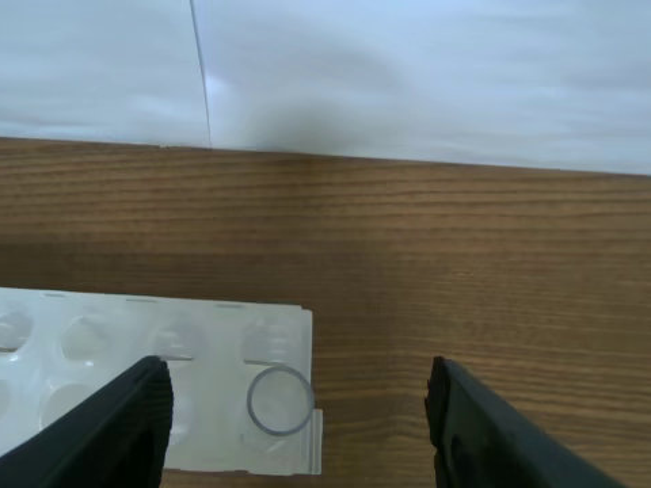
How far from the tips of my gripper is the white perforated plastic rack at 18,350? It's 10.6 cm.
